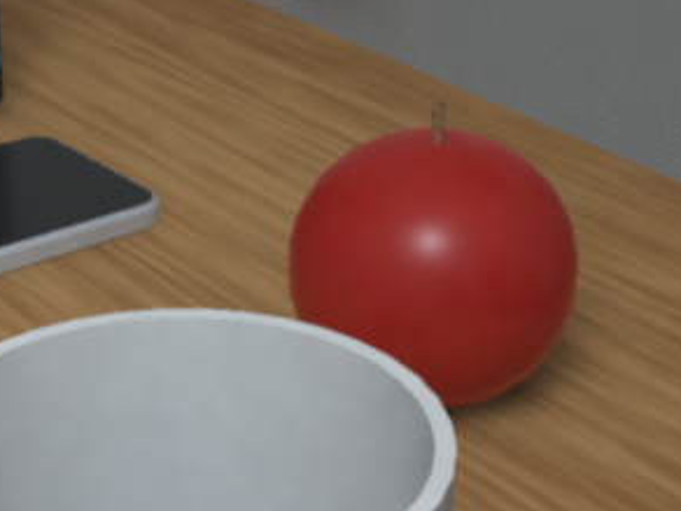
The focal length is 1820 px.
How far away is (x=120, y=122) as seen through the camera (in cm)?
60.1

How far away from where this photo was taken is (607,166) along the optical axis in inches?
22.57

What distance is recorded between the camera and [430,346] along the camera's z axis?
1.321ft

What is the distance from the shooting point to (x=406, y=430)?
280mm
